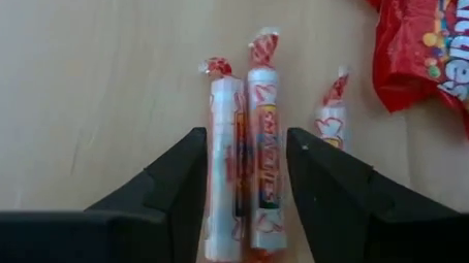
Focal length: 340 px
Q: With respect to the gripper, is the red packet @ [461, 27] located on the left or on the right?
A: right
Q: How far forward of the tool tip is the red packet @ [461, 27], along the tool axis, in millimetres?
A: 30 mm
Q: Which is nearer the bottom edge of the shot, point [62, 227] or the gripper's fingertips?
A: point [62, 227]
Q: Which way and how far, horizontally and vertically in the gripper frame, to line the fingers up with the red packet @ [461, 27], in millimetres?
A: right by 83 mm, then up by 32 mm
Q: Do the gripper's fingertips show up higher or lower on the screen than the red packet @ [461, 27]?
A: lower
